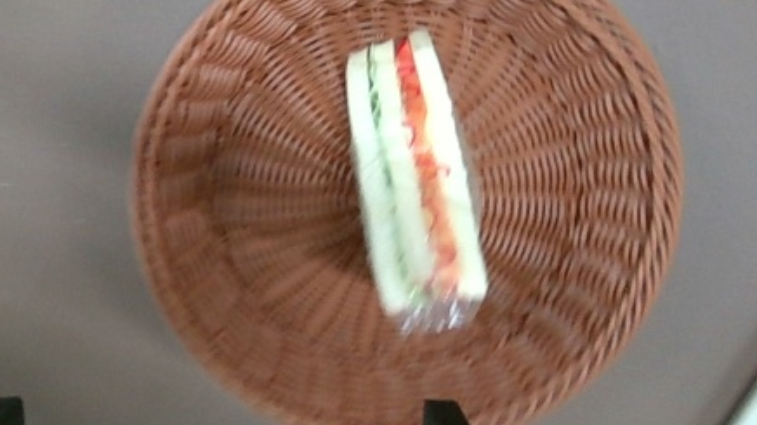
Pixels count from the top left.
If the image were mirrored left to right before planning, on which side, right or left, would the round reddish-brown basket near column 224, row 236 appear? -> right
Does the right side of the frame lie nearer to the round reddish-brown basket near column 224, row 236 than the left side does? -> no
